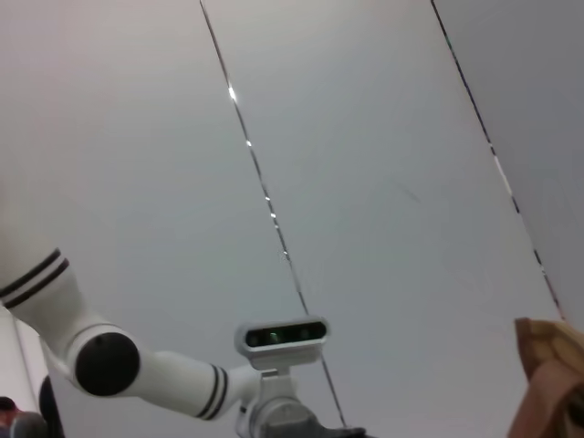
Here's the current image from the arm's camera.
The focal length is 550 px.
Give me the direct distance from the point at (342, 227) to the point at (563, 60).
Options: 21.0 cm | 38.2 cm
38.2 cm
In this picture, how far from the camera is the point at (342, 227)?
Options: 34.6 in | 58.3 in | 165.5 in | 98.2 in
34.6 in
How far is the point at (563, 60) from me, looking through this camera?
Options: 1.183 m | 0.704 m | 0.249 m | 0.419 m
0.704 m
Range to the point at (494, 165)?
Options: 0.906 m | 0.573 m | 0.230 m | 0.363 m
0.906 m
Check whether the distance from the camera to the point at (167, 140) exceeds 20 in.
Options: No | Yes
Yes
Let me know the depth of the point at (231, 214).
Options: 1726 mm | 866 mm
866 mm
